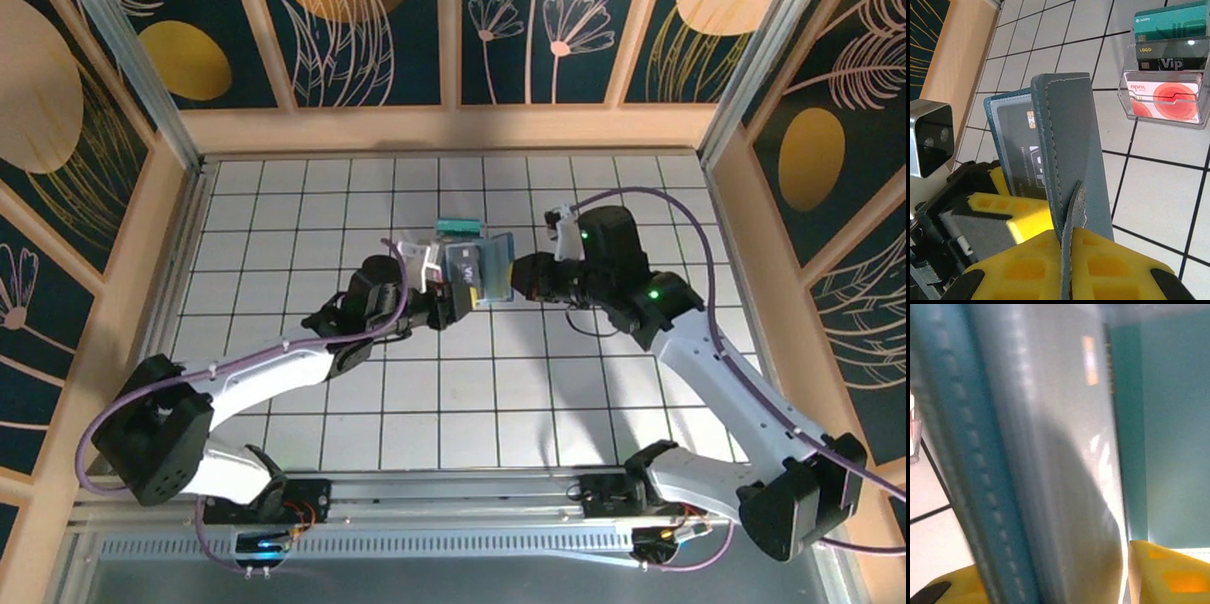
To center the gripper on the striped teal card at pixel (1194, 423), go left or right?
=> right
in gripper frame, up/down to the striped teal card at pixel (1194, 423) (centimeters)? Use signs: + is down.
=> -3.8
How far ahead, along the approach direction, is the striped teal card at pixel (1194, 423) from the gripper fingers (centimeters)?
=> 2.5
